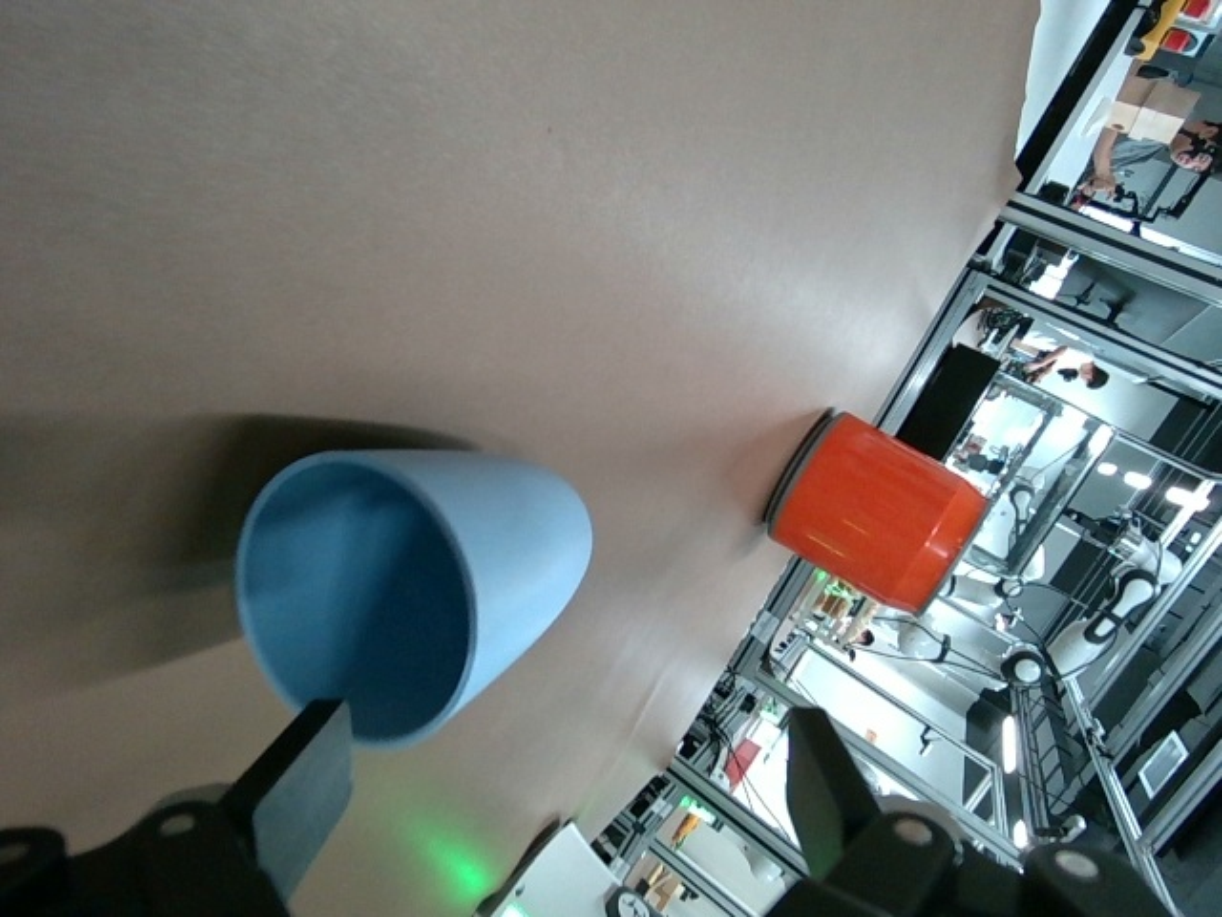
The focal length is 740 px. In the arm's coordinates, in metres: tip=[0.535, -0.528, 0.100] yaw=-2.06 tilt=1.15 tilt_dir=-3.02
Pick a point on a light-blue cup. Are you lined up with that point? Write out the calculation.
Light-blue cup: at (401, 574)
Going straight down, the gripper lands at: (279, 513)
Gap right in the image ≈ 0.021 m
Gap up in the image ≈ -0.058 m
Image right, in the arm's axes = (cos(yaw), sin(yaw)) = (cos(-2.06), sin(-2.06)) = (-0.470, -0.883)
Image up, in the arm's axes = (-sin(yaw), cos(yaw)) = (0.883, -0.470)
Move = gap right × image right + gap up × image up = 0.021 × (-0.470, -0.883) + (-0.058) × (0.883, -0.470) = (-0.061, 0.009) m
Target = tip + move = (0.535, -0.528) + (-0.061, 0.009) = (0.474, -0.519) m
Distance to move = √((-0.061)² + 0.009²) = 0.062 m
Lined up (within 0.02 m)? 0.062 ≥ 0.02, so no
